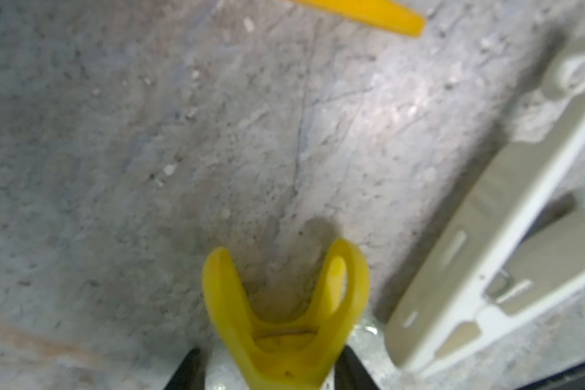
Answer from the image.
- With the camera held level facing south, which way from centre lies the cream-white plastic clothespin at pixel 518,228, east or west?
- West
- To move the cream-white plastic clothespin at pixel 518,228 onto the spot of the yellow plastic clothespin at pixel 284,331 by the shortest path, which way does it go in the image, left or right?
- Left
